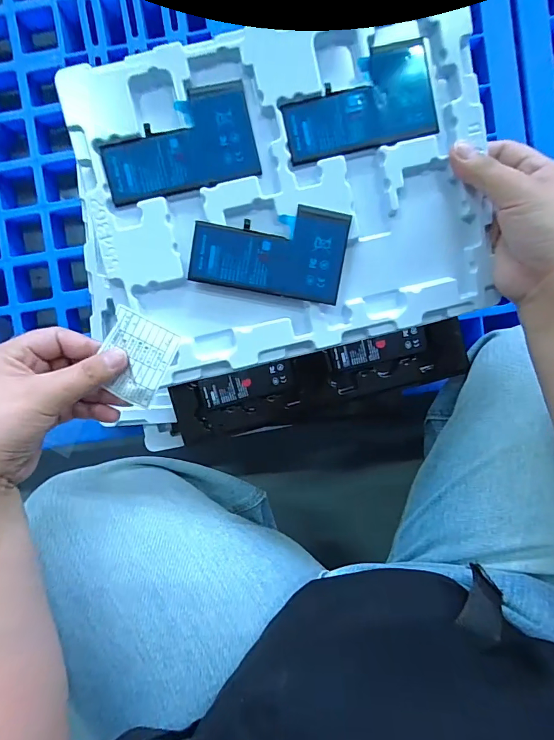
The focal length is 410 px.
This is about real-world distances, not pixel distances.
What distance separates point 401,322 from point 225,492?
0.778 feet

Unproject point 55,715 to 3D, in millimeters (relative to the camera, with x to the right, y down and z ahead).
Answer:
(-127, 197, 236)

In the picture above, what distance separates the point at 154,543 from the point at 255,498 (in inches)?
5.09

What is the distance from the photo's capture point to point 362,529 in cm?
59.4

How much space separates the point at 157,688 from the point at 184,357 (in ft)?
0.776

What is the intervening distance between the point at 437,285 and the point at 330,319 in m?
0.081

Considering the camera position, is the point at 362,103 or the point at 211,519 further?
the point at 211,519

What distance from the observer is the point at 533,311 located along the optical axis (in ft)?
0.888

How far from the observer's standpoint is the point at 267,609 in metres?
0.335

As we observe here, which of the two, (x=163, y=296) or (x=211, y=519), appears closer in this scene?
(x=163, y=296)

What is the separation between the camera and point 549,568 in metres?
0.291

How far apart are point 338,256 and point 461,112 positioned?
0.426ft

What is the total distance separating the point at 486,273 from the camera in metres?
0.302

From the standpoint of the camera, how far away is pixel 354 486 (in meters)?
0.605

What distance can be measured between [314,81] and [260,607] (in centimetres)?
39.0

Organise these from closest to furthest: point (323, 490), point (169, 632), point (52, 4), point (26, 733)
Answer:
point (26, 733) < point (169, 632) < point (52, 4) < point (323, 490)

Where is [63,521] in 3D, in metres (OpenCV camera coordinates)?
(-0.162, 0.115, 0.314)

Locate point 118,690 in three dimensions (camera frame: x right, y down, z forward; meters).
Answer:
(-0.113, 0.229, 0.296)

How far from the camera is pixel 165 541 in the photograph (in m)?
0.325

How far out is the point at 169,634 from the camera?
30.3 cm

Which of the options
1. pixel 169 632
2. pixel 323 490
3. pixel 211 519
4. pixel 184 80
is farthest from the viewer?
pixel 323 490

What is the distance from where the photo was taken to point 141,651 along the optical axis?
0.979ft
